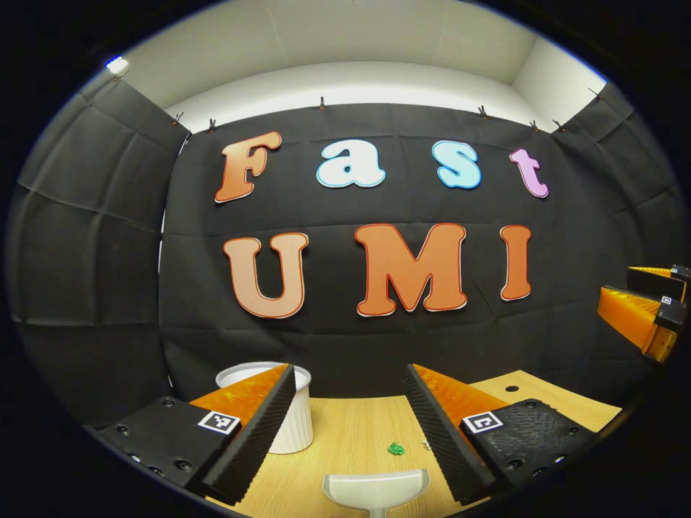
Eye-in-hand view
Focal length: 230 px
straight-line distance the wooden desktop seen at 348,432 to the point at 251,292:
527 mm.
Euclidean the point at 361,319–the point at 535,241:
712 mm.
the wooden desktop seen at 348,432 distance to camera:
426 mm.
the point at 535,241 depth value:
634 mm.
the point at 214,278 camera depth:
655 mm.
real distance the point at 438,109 to the point at 214,278:
1159 mm.
